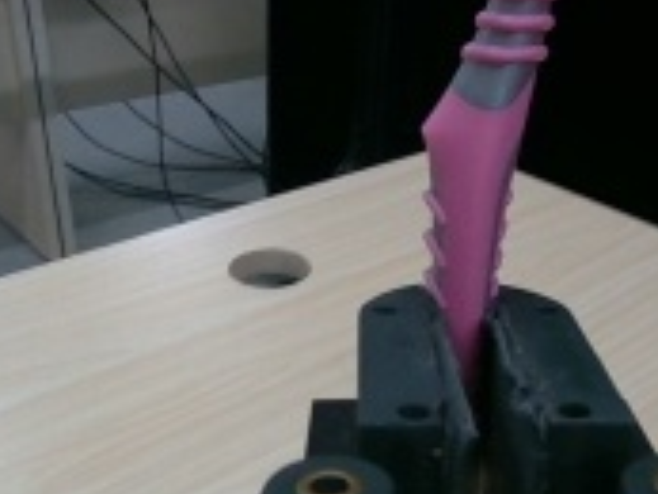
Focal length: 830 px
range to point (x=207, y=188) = 2.01 m.
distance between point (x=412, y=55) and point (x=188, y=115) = 0.93 m.
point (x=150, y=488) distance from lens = 0.34 m.
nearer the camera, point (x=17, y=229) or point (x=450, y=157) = Point (x=450, y=157).
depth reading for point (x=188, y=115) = 2.14 m.
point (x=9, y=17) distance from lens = 1.53 m.
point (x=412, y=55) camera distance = 1.34 m.
